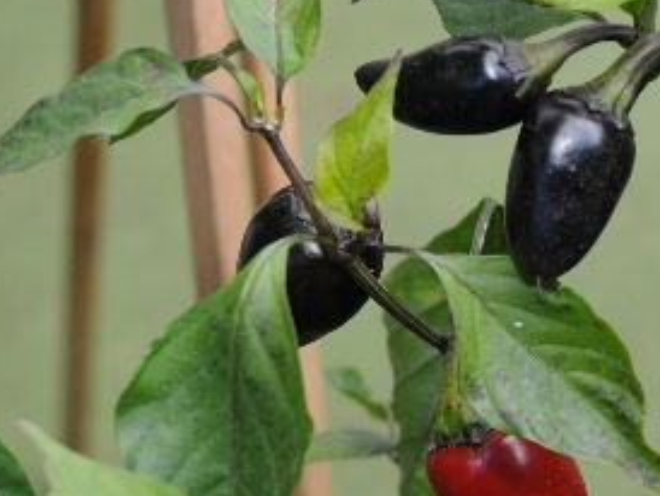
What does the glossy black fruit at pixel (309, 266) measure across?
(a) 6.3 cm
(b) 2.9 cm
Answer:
b
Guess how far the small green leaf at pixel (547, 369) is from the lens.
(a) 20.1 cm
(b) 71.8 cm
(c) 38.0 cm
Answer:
c
